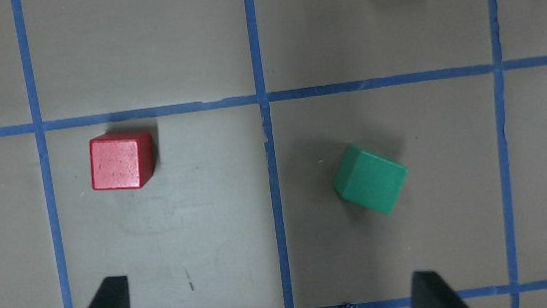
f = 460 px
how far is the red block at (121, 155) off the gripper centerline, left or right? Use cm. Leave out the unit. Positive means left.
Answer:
11.8
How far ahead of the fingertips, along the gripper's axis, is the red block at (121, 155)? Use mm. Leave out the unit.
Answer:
275
